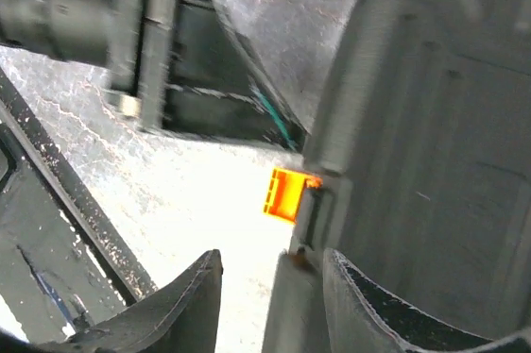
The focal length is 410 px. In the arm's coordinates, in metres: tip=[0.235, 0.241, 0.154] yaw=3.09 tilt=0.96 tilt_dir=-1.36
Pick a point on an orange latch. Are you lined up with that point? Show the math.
Orange latch: at (288, 195)
Spot straight below the gripper: (347, 241)
Error right in the picture: about -0.042 m
Error up in the picture: about 0.032 m
Picture right, in the arm's axes = (cos(yaw), sin(yaw)) = (cos(3.09), sin(3.09)) = (-0.999, 0.052)
Picture up, in the arm's axes = (-sin(yaw), cos(yaw)) = (-0.052, -0.999)
Move = error right * picture right + error up * picture up = -0.042 * (-0.999, 0.052) + 0.032 * (-0.052, -0.999) = (0.040, -0.034) m
New position = tip + move = (0.235, 0.241) + (0.040, -0.034) = (0.275, 0.207) m
Distance to move = sqrt(0.040^2 + (-0.034)^2) = 0.052 m
Lined up (within 0.02 m)? 0.052 >= 0.02, so no
